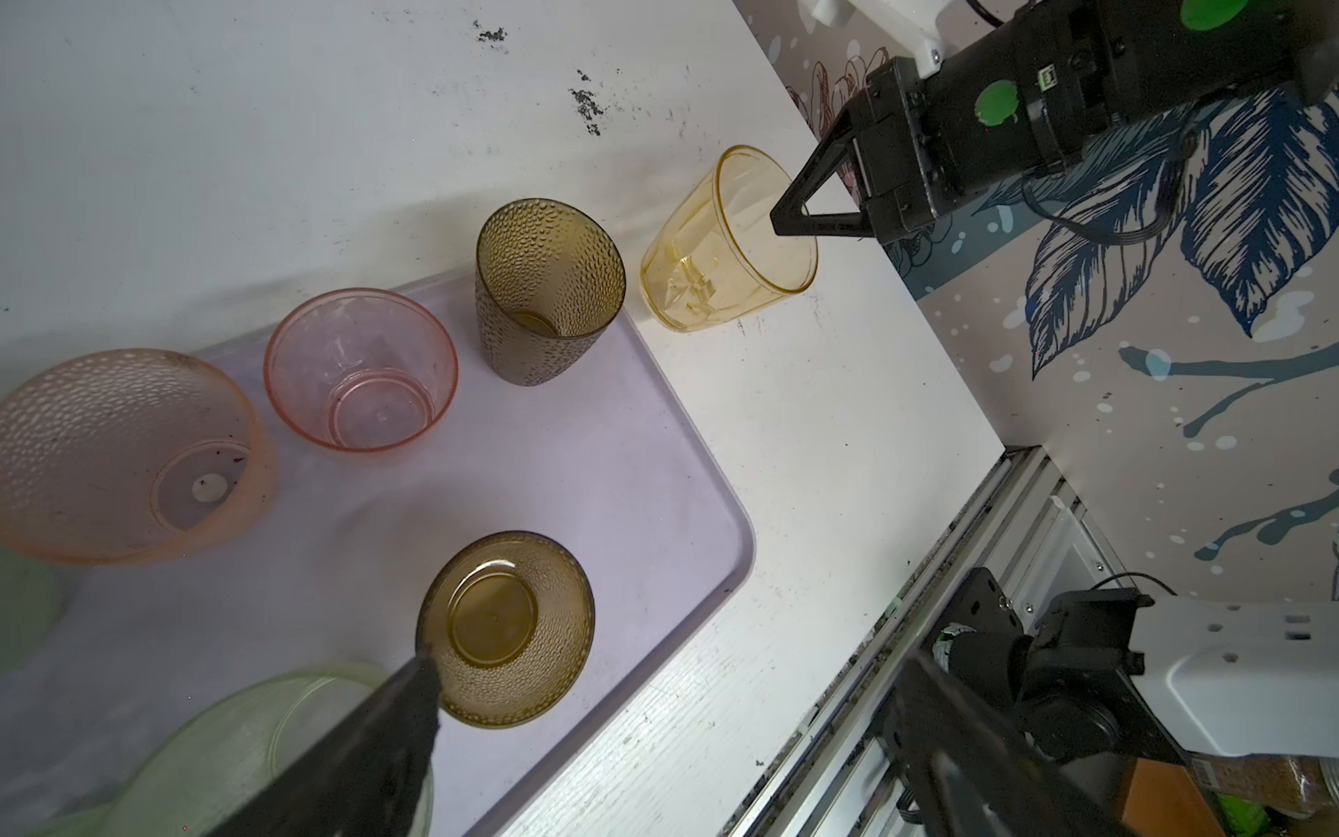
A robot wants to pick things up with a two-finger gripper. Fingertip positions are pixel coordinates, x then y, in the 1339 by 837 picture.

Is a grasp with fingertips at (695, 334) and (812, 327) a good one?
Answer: No

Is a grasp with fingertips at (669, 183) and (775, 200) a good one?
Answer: Yes

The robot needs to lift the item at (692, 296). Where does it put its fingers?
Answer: [[665, 202], [782, 211]]

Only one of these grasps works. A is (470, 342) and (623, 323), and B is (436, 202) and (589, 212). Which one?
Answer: A

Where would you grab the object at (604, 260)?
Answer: [[464, 260], [616, 331]]

